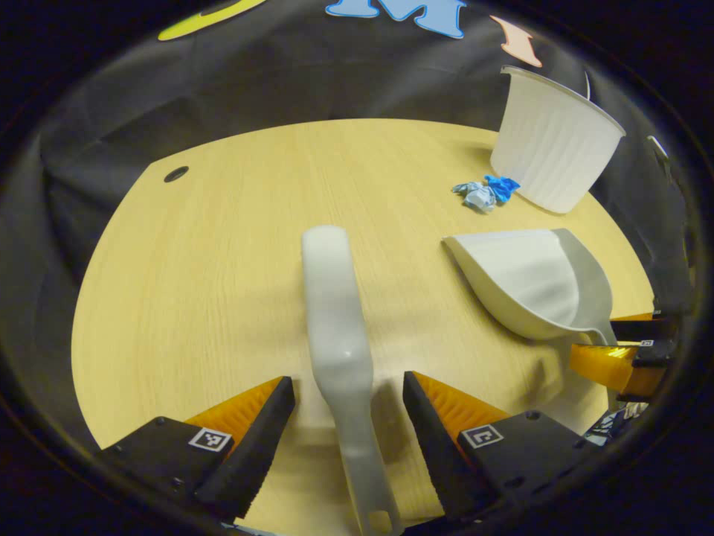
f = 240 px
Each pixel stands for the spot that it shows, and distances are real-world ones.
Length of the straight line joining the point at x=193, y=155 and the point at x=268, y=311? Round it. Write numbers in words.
Forty-five centimetres

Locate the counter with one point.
x=204, y=283

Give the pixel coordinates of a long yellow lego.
Long yellow lego not found

